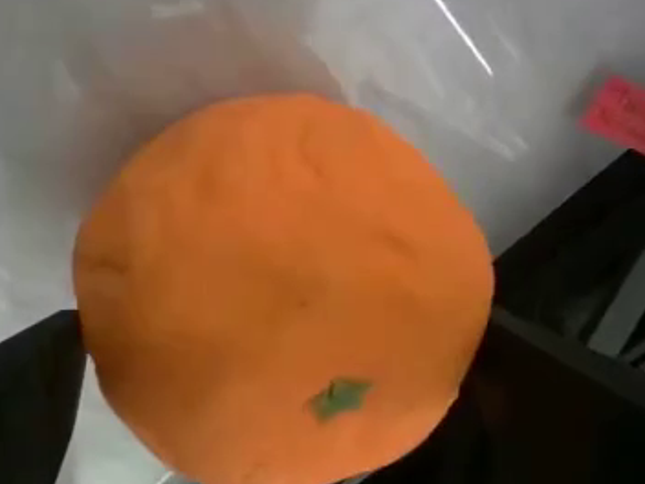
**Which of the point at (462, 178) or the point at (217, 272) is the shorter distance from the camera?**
The point at (217, 272).

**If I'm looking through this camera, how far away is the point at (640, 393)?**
7.8 cm.

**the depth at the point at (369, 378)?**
9.2 cm.

